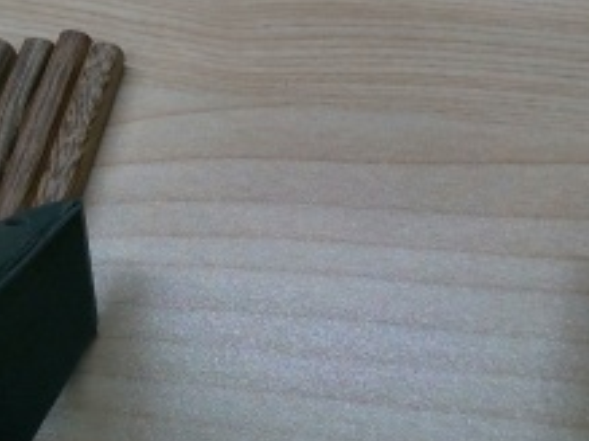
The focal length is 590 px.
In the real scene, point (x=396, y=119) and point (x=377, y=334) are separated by 4.3 cm, point to point.
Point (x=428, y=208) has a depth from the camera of 10.8 cm.
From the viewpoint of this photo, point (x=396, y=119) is 11.6 cm away.
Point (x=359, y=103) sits 11.7 cm from the camera.
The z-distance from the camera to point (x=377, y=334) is 9.9 cm.
